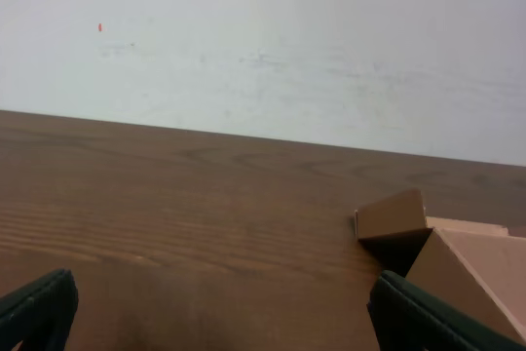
how much to nudge the hand left or right for the box at (455, 274)
Roughly is fine. Use a full sentence.
=> To be in line with the box at (455, 274), the fingertips should slide 17 cm to the right.
How far in the gripper's pointing direction does the box at (455, 274) lie beyond the fingertips? Roughly is fine. Use a full sentence.
=> The along-axis distance from the fingertips to the box at (455, 274) works out to 10 cm.
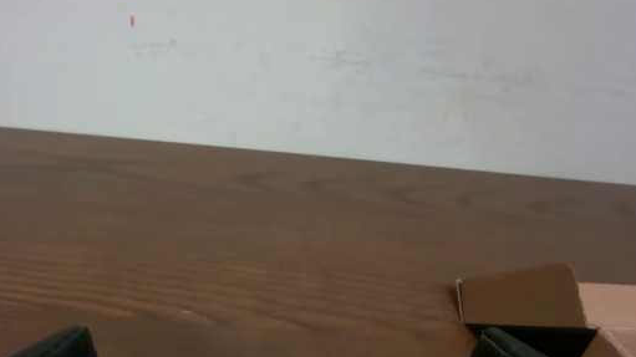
how much to nudge the hand left or right for the box at (534, 300)
Roughly is fine. Use a full sentence.
=> To be in line with the box at (534, 300), the fingertips should slide 17 cm to the right.
How far in the gripper's pointing direction does the box at (534, 300) lie beyond the fingertips? Roughly is fine. Use a full sentence.
=> The along-axis distance from the fingertips to the box at (534, 300) works out to 14 cm.
